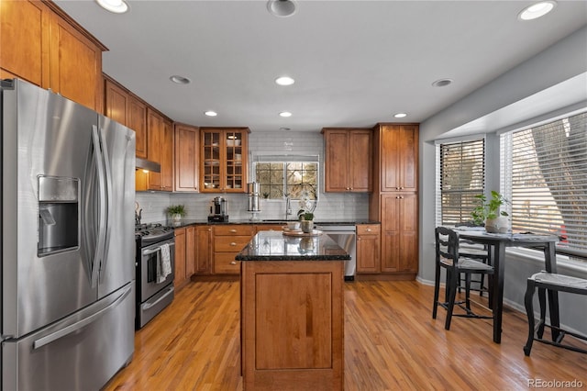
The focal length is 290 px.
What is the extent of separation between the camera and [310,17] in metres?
1.91

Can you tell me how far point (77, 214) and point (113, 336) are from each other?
91 cm

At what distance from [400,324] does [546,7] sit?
2747mm

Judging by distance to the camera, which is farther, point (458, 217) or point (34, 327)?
point (458, 217)

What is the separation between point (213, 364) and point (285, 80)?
2.57m

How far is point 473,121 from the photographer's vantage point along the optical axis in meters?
3.34

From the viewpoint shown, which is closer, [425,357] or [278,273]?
[278,273]

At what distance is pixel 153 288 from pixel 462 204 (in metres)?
4.10

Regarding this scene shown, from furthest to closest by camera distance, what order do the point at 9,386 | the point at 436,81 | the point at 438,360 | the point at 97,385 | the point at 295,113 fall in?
the point at 295,113 → the point at 436,81 → the point at 438,360 → the point at 97,385 → the point at 9,386

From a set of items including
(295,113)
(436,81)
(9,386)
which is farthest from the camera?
(295,113)

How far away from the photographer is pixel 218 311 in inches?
130

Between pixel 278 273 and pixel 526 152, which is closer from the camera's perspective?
pixel 278 273

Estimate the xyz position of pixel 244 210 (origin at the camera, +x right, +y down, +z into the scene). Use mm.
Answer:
(-877, 270, 5258)

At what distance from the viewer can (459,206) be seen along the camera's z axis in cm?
420

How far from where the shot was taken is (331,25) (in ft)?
6.55

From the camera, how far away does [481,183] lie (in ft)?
13.1

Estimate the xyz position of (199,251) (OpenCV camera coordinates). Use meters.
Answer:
(-1.45, 0.85, 4.53)

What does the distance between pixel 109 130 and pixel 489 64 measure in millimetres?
3078

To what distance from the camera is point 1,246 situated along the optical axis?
4.46ft

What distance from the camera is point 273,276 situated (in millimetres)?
1868

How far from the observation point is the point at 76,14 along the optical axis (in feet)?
6.21

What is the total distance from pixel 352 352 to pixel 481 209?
208 cm

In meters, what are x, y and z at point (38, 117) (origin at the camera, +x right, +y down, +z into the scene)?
(-1.26, -0.38, 1.45)
